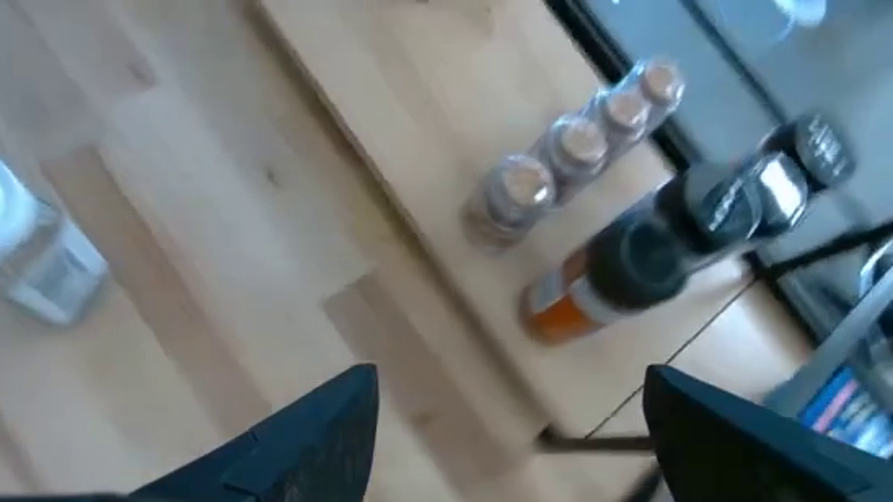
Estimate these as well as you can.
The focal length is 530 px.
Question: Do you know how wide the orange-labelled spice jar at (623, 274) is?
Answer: around 1.5 inches

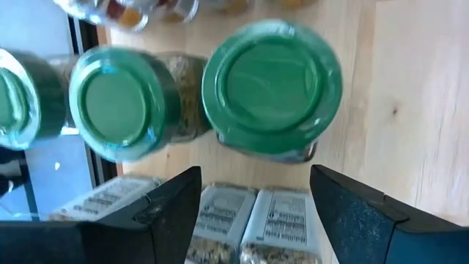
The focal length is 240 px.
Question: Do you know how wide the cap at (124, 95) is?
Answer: around 1.7 inches

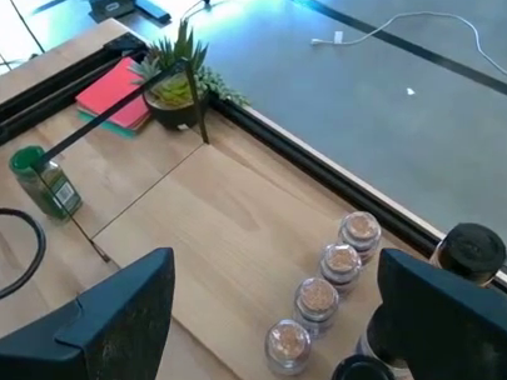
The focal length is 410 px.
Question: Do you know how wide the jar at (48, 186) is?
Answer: around 2.0 inches

